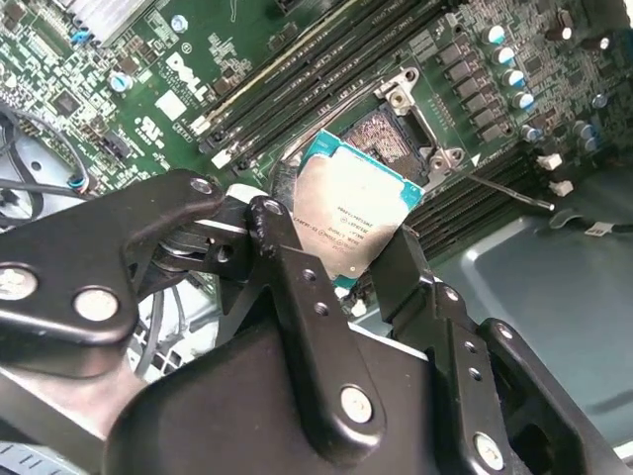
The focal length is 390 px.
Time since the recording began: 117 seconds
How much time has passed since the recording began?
117 seconds
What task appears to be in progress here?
Installing or removing a computer processor
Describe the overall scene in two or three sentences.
A black robotic gripper with several jointed fingers holds a square processor with a metal lid and a blue-green edge. Behind it is a green circuit board with an open processor socket, long dark memory slots and many small components. Cables are visible on the left, and a smooth grey surface is on the right.
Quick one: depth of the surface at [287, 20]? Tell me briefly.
About 203mm.
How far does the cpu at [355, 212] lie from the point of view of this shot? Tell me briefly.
Depth: 144mm.
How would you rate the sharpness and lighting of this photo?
The scene is brightly lit, but the image is somewhat soft and the fine print is hard to read.
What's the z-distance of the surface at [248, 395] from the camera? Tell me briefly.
Roughly 61mm.
